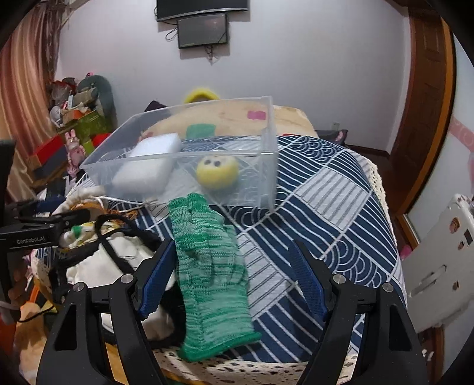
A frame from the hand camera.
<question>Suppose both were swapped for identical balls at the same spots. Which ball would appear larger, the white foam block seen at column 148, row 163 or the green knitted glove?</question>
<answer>the green knitted glove</answer>
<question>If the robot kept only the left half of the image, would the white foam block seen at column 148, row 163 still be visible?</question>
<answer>yes</answer>
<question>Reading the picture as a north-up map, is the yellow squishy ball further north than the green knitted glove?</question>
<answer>yes</answer>
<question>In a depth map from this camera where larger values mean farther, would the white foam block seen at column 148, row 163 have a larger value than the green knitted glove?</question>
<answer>yes</answer>
